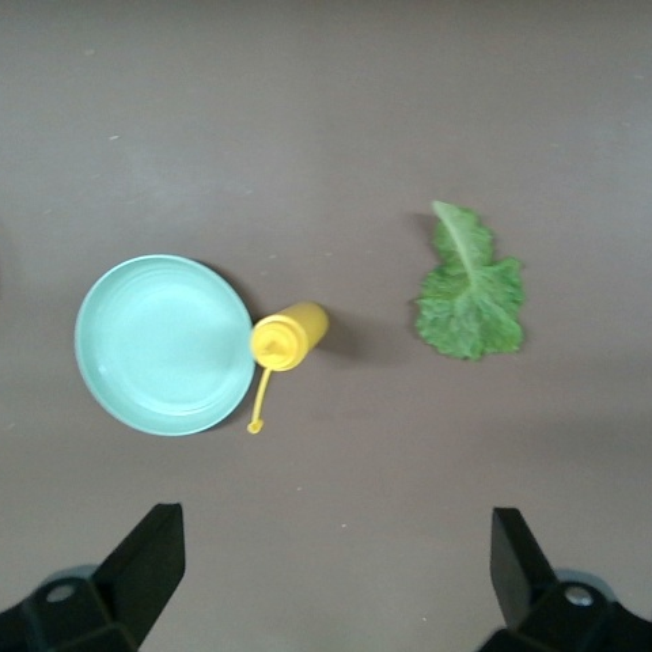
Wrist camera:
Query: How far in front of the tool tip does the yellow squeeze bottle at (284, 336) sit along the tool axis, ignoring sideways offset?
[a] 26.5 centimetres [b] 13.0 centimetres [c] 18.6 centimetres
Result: a
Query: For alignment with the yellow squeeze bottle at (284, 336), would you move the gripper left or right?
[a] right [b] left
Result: b
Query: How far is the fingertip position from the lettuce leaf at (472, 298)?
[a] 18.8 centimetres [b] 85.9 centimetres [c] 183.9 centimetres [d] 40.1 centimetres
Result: d
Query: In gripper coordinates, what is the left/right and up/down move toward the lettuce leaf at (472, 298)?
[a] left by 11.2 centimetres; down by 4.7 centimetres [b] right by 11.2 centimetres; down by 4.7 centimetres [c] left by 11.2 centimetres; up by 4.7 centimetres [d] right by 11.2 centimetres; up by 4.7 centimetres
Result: d
